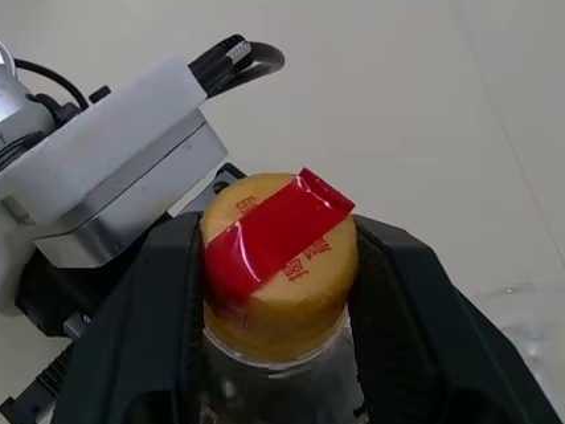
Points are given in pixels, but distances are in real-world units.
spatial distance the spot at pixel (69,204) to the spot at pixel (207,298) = 43 mm
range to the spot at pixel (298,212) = 87 mm
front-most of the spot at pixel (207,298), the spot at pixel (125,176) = The spot at pixel (207,298)
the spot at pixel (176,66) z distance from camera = 121 mm
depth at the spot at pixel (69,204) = 109 mm
